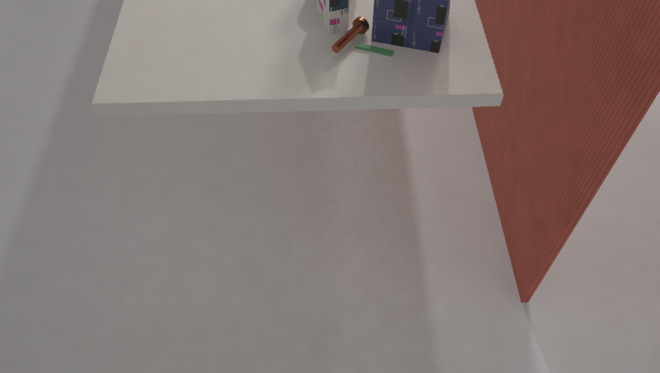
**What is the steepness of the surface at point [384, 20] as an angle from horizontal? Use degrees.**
90 deg.

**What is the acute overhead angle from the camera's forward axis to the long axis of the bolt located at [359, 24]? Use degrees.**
36 deg.

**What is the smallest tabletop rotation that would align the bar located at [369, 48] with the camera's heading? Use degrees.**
70 deg.

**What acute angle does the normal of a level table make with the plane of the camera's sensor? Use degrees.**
53 deg.

